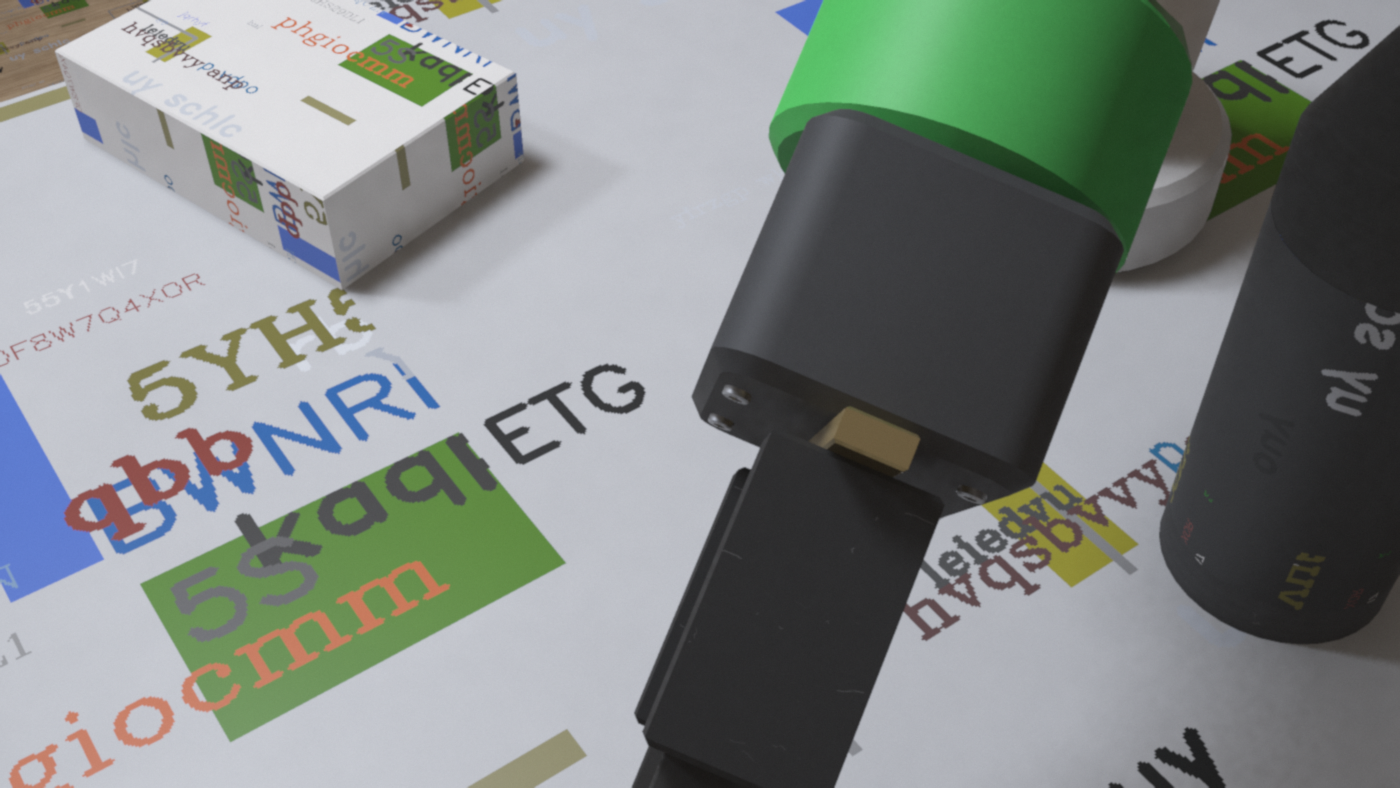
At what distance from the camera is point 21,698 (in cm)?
41.2

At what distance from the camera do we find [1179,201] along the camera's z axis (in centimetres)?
51.9

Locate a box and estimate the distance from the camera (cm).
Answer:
(298, 120), 52.9 cm

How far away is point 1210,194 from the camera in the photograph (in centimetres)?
53.6

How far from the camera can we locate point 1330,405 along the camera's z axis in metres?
0.367

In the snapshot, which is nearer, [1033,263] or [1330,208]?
[1033,263]

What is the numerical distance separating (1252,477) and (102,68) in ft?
1.349

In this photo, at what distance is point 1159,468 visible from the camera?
0.474m

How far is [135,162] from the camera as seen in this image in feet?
1.871

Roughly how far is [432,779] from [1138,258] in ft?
0.972

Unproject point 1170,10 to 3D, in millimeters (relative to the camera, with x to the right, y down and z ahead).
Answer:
(80, -66, 263)

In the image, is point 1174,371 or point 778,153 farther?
point 1174,371

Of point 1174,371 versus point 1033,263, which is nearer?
point 1033,263

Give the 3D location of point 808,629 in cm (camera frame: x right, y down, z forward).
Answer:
(1.6, 3.6, 23.4)

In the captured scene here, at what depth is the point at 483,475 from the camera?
1.539 ft

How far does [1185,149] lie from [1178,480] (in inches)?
5.80

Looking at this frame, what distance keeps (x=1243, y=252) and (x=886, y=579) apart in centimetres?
36.0

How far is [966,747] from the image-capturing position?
1.325ft
